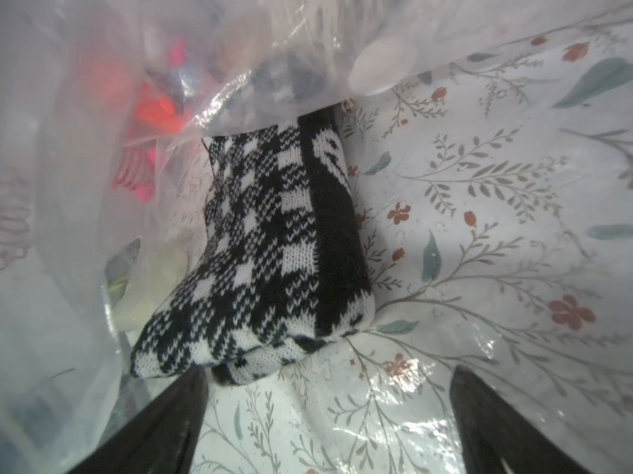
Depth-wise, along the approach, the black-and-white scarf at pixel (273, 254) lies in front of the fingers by 3 inches.
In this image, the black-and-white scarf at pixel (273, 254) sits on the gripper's left.
